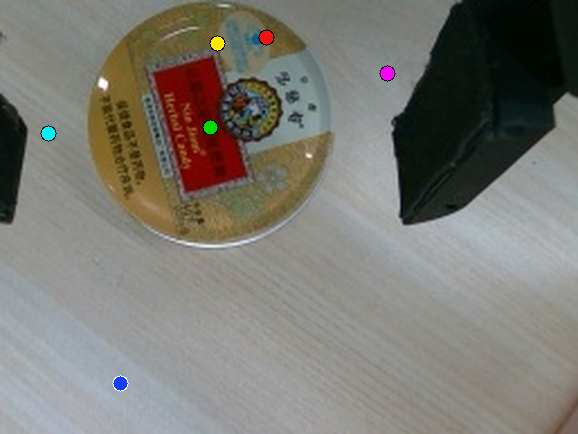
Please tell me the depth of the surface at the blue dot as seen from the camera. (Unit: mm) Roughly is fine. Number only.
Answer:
153
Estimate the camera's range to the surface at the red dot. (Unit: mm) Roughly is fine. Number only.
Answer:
140
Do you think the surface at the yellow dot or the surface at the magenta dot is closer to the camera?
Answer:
surface at the yellow dot
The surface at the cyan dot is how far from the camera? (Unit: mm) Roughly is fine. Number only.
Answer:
161
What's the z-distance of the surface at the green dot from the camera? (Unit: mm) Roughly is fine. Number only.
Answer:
137
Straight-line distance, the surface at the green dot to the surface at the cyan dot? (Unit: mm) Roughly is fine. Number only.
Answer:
64
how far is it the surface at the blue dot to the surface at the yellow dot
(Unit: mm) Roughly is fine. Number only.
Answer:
110
